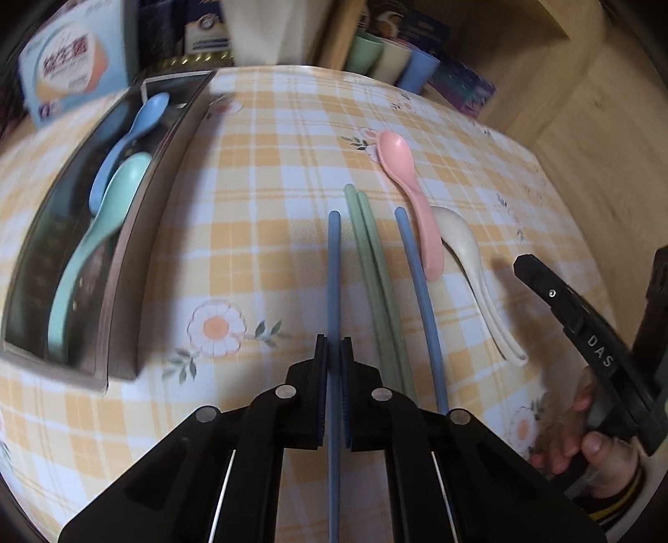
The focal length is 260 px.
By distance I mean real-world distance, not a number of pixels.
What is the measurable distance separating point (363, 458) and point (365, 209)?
16.0 cm

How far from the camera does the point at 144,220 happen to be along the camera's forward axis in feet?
0.350

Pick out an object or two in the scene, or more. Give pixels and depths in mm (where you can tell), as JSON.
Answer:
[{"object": "mint spoon", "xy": [96, 237]}, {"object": "pink spoon", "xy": [411, 188], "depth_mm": 187}, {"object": "blue chopstick", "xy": [334, 267], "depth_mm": 154}, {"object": "blue spoon", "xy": [133, 133], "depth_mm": 153}, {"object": "cream spoon", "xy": [471, 267], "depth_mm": 177}, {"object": "metal tray", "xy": [137, 233], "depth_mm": 99}]

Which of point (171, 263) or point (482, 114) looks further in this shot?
point (482, 114)

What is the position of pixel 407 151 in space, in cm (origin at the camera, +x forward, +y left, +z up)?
(20.8, -6.9, 11.6)

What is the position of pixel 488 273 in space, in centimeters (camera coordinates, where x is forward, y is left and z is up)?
(19.0, -13.3, 0.4)

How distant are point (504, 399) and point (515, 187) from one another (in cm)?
31.7

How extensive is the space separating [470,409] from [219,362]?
152 mm

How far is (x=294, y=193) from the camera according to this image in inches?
6.83

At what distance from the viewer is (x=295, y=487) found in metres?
0.093

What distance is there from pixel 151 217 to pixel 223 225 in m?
0.047

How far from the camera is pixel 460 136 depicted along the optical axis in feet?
1.054

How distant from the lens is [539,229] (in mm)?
265

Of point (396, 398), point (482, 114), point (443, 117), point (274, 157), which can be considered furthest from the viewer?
point (482, 114)

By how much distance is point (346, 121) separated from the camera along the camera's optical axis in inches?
9.52

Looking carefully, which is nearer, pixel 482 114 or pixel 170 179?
pixel 170 179

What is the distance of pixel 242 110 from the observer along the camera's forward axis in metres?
0.213

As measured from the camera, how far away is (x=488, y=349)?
0.157 meters
